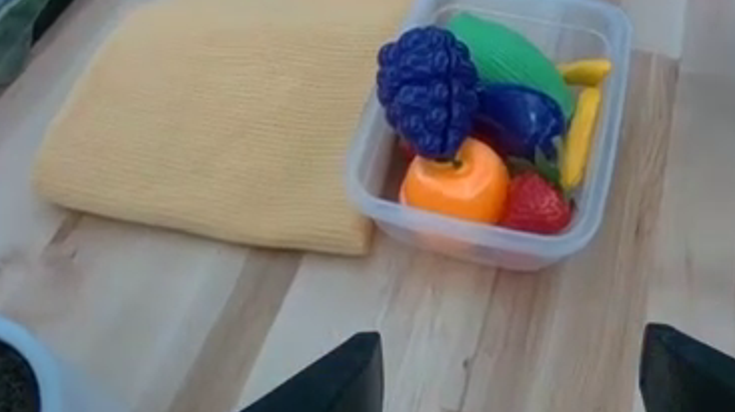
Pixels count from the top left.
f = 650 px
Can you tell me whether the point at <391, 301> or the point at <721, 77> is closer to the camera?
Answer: the point at <391, 301>
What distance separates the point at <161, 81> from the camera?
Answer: ~0.382m
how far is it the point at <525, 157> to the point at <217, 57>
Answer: ~0.188m
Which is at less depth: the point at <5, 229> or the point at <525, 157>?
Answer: the point at <525, 157>
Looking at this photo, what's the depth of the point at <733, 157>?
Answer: ~0.357m
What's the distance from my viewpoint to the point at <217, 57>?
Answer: ~0.389m
